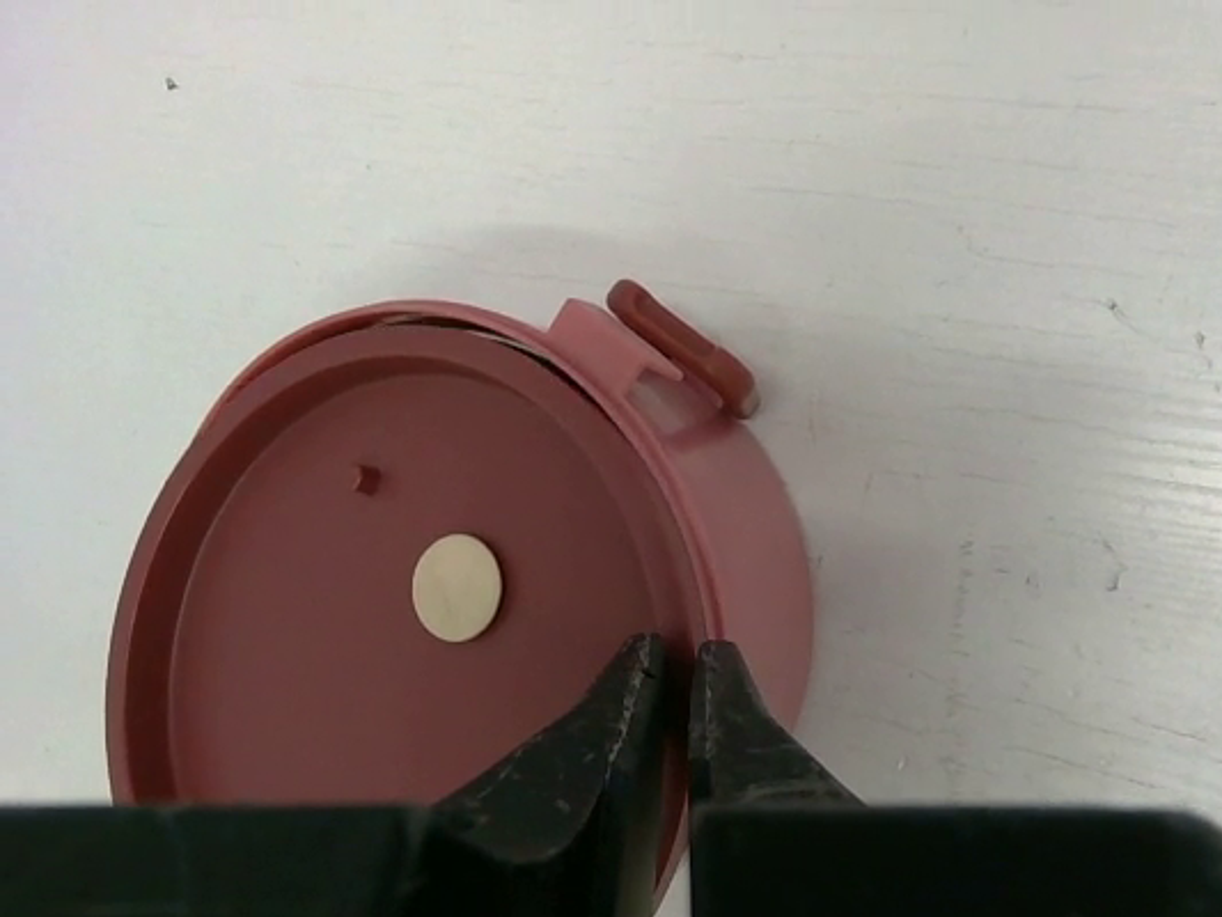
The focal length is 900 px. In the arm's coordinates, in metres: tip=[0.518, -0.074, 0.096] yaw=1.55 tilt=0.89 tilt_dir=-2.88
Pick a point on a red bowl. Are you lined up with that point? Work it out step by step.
Red bowl: pixel (778, 585)
Spot straight below the gripper: (771, 625)
Error right in the picture ≈ 0.000 m
Error up in the picture ≈ 0.008 m
Picture right, in the arm's axes = (cos(yaw), sin(yaw)) = (cos(1.55), sin(1.55)) = (0.021, 1.000)
Picture up, in the arm's axes = (-sin(yaw), cos(yaw)) = (-1.000, 0.021)
Move = error right × picture right + error up × picture up = 0.000 × (0.021, 1.000) + 0.008 × (-1.000, 0.021) = (-0.008, 0.000) m
Target = tip + move = (0.518, -0.074) + (-0.008, 0.000) = (0.510, -0.074) m
Length of the move = √((-0.008)² + 0.000²) = 0.008 m
Lined up (within 0.02 m)? 0.008 < 0.02, so yes
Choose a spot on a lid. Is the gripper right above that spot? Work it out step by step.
Lid: pixel (301, 665)
Spot straight below the gripper: (771, 625)
Error right in the picture ≈ -0.094 m
Error up in the picture ≈ -0.008 m
Picture right, in the arm's axes = (cos(yaw), sin(yaw)) = (cos(1.55), sin(1.55)) = (0.021, 1.000)
Picture up, in the arm's axes = (-sin(yaw), cos(yaw)) = (-1.000, 0.021)
Move = error right × picture right + error up × picture up = -0.094 × (0.021, 1.000) + (-0.008) × (-1.000, 0.021) = (0.006, -0.094) m
Target = tip + move = (0.518, -0.074) + (0.006, -0.094) = (0.524, -0.168) m
Length of the move = √(0.006² + (-0.094)²) = 0.094 m
Lined up (within 0.02 m)? 0.094 ≥ 0.02, so no
